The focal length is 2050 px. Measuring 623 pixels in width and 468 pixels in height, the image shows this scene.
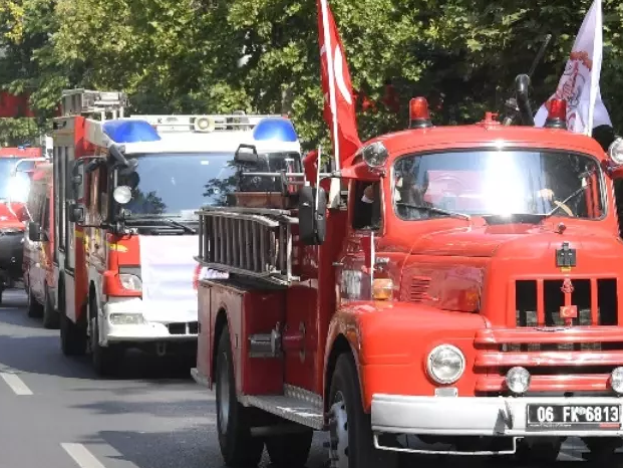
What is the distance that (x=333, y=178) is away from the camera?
1184 cm

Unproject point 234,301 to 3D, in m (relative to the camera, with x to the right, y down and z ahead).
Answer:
(-0.51, 0.45, 13.62)

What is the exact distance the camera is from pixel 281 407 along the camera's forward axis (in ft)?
40.4

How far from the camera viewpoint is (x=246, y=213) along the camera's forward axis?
1381cm

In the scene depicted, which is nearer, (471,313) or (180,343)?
(471,313)

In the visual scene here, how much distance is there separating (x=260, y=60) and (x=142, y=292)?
64.4 feet

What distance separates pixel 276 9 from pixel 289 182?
24.7 m

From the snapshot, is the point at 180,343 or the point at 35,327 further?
the point at 35,327

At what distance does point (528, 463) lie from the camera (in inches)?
423

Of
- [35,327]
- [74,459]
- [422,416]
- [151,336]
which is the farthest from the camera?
[35,327]

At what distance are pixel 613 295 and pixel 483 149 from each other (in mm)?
1480

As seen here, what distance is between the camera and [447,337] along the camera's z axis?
1024 cm

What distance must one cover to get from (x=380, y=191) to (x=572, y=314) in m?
1.70

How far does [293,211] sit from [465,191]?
1.84 meters

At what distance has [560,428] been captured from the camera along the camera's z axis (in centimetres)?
1009

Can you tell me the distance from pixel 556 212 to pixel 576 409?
171 centimetres

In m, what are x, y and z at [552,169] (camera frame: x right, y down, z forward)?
(1.36, -0.37, 11.63)

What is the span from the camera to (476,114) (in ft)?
114

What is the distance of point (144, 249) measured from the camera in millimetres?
20705

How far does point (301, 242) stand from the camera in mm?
12298

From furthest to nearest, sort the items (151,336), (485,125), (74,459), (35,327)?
(35,327) > (151,336) > (74,459) > (485,125)

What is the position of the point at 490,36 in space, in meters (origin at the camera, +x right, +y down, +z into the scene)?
(2.25, -2.49, 25.93)

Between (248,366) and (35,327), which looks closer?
(248,366)
